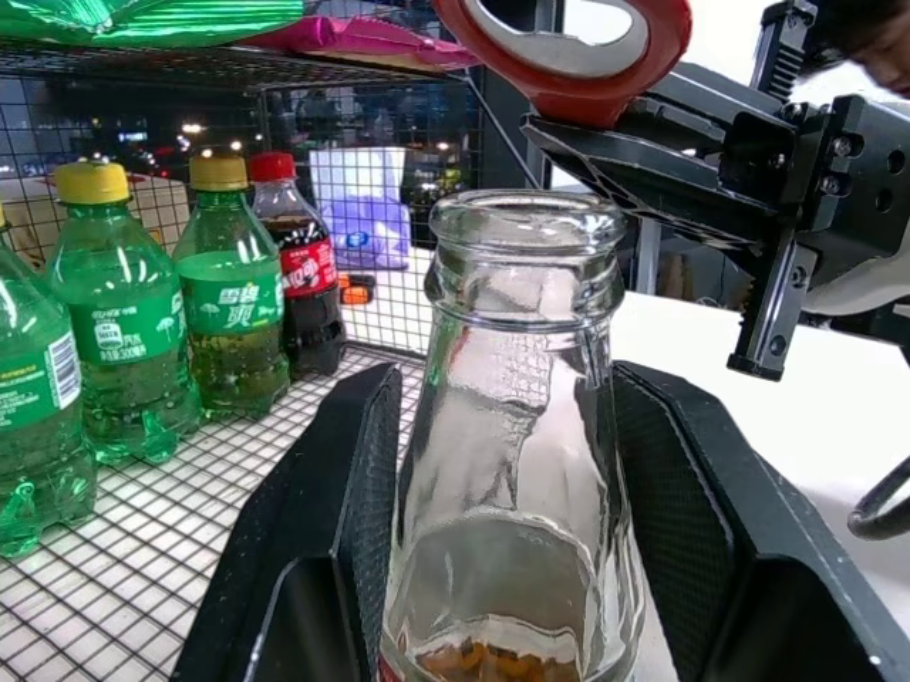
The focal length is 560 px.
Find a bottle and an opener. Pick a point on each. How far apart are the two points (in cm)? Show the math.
Bottle: at (115, 277), depth ≈ 26.9 cm
Opener: at (576, 81), depth ≈ 10.4 cm
Difference in the image plane ≈ 18.7 cm
Depth difference = 26.9 − 10.4 = 16.5 cm
Straight-line distance = √(difference in the image plane² + depth difference²) = √(18.7² + 16.5²) = 24.9 cm
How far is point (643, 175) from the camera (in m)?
0.134
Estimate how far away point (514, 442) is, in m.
0.088
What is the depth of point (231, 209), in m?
0.317
